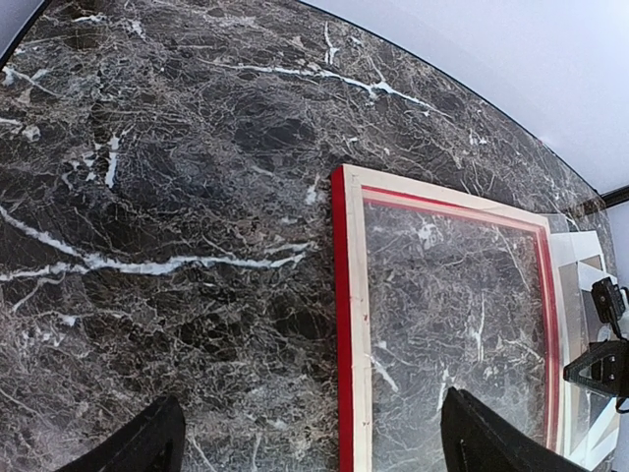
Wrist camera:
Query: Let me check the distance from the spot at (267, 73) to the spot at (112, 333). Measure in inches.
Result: 9.4 inches
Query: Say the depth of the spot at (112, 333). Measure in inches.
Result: 6.9 inches
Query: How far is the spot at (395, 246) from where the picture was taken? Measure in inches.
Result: 10.9 inches
